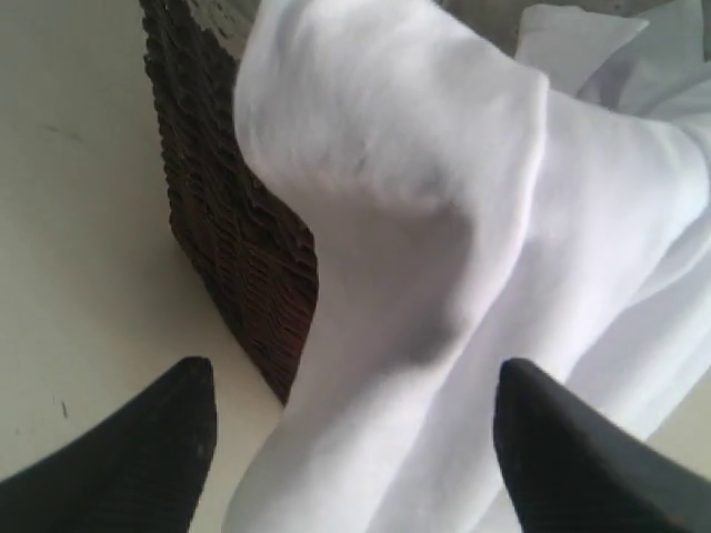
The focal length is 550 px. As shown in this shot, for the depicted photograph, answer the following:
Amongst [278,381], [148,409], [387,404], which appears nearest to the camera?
[148,409]

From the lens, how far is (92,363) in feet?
1.418

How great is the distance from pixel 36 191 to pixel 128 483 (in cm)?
51.0

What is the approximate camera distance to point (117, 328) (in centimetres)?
45.2

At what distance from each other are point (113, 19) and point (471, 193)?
0.648 metres

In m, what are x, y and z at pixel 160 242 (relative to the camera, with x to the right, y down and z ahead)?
(-0.178, -0.002, 0.506)

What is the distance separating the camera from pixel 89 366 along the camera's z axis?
1.411ft

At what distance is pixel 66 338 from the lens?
439 millimetres

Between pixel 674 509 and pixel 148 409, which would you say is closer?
pixel 674 509

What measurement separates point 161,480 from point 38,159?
53.0 cm

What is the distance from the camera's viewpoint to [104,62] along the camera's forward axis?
611 mm

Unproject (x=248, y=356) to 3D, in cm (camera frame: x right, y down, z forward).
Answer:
(-8.9, 9.5, 46.0)

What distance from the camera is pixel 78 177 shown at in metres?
0.528

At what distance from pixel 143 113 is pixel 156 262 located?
18.6 cm

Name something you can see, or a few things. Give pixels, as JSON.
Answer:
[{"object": "white T-shirt", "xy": [444, 255]}, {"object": "basket", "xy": [217, 212]}]

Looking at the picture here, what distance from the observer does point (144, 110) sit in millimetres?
588

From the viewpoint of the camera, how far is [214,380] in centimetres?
44.5

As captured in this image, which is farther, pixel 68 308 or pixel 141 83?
pixel 141 83
